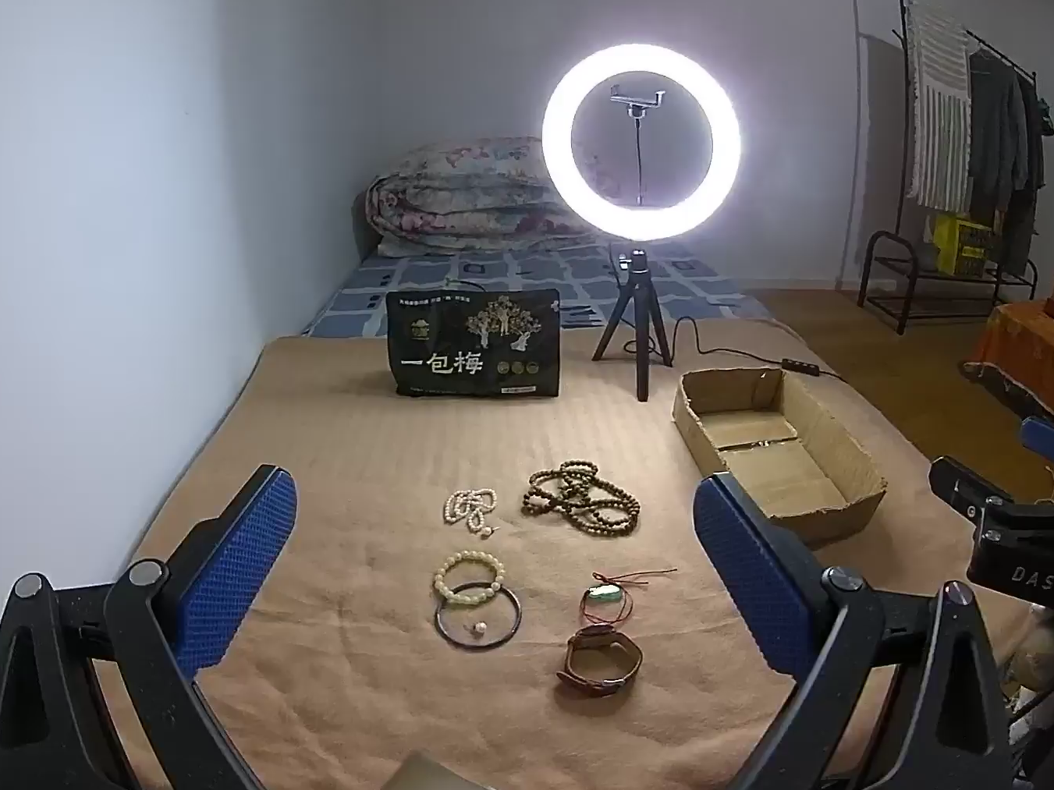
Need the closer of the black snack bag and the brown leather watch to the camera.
brown leather watch

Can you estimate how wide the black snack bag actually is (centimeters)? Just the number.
14.9

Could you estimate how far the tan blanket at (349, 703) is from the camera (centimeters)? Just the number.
26.9

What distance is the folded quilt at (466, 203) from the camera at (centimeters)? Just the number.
134.7

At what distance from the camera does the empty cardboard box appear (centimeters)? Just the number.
42.3

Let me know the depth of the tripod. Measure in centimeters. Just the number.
64.5

